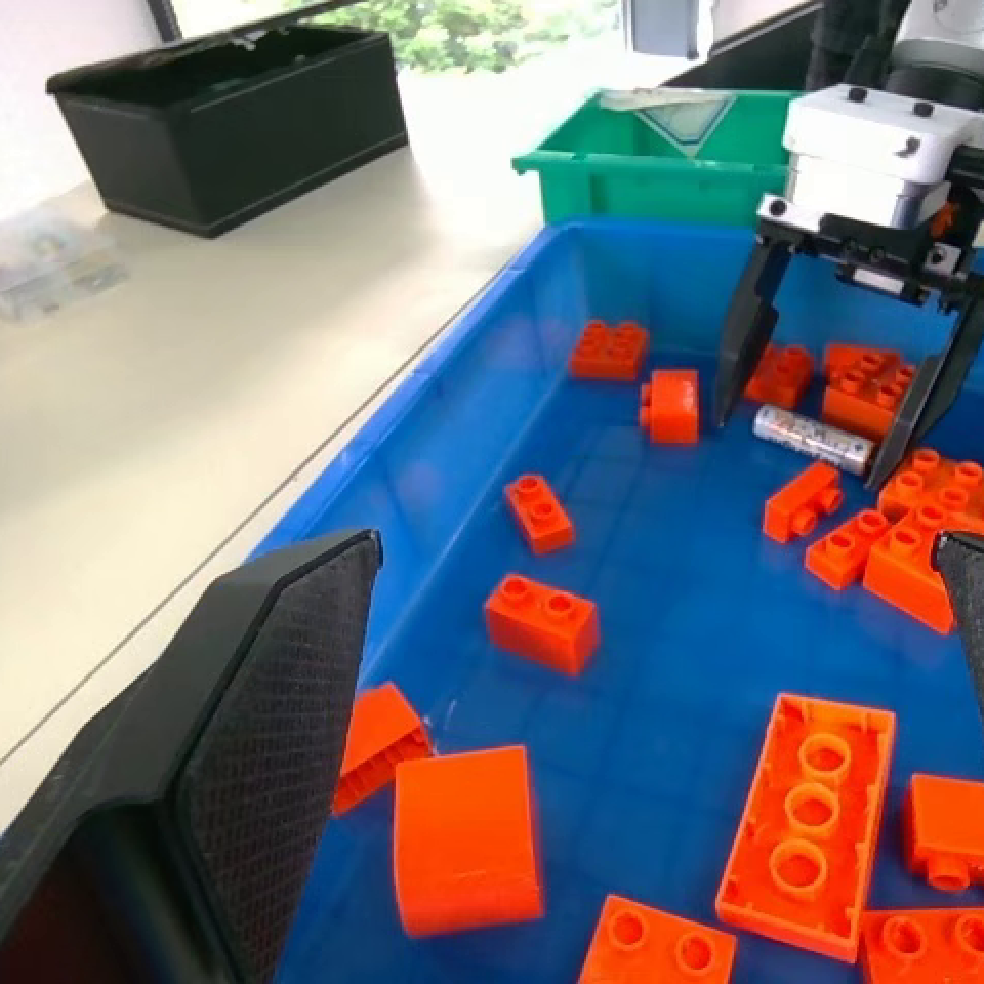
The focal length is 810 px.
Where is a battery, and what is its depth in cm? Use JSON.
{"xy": [804, 435], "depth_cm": 29.3}
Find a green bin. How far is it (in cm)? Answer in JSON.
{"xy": [722, 189], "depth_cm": 35.2}
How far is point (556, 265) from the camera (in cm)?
33.7
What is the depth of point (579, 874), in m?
0.19
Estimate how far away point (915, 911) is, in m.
0.17
